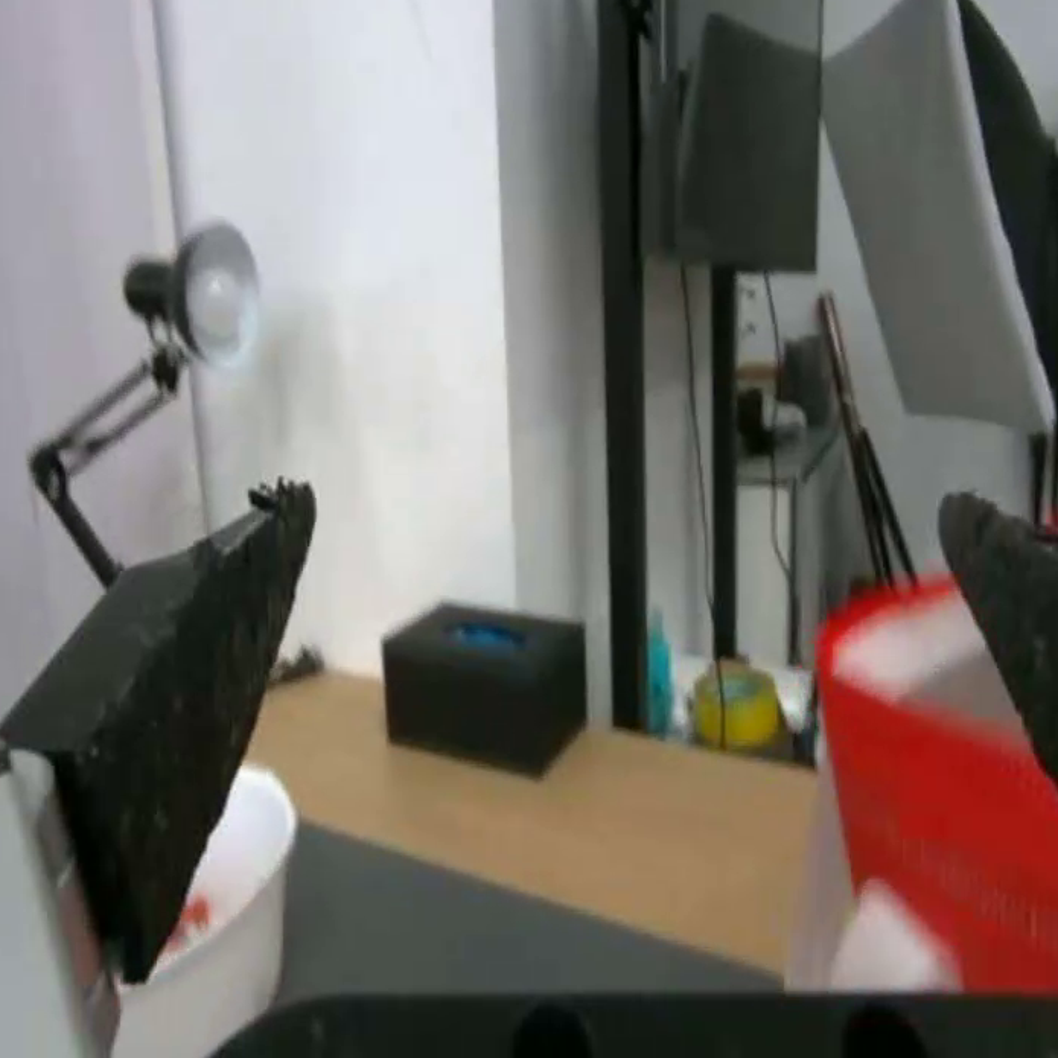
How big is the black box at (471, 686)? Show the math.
True size ≈ 22.9 cm
Endpoints: (384, 673), (585, 704)
Size in pixels = √((585 - 384)² + (704 - 673)²) = 203 px
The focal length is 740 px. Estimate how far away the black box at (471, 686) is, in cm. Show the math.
Distance from the camera = focal length × true size / size in pixels = 740 × 22.9 / 203 = 83.5 cm
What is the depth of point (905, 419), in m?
2.703
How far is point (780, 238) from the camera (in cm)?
128.2
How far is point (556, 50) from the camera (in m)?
0.915
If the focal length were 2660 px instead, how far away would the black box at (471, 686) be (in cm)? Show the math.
Distance from the camera = focal length × true size / size in pixels = 2660 × 22.9 / 203 = 300.1 cm
